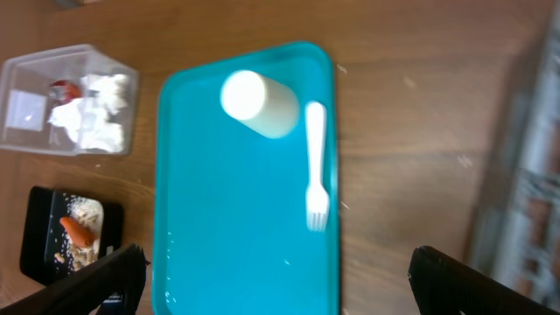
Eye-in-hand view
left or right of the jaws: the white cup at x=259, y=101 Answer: left
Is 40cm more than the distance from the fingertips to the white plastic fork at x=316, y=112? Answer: yes
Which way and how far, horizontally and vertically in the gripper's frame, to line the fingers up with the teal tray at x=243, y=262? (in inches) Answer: 1.9in to the left, 9.0in down
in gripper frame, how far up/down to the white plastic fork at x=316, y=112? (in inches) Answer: 1.1in down
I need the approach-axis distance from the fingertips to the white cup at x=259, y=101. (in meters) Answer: 0.237m
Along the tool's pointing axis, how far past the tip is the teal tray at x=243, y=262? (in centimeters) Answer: 22.7cm
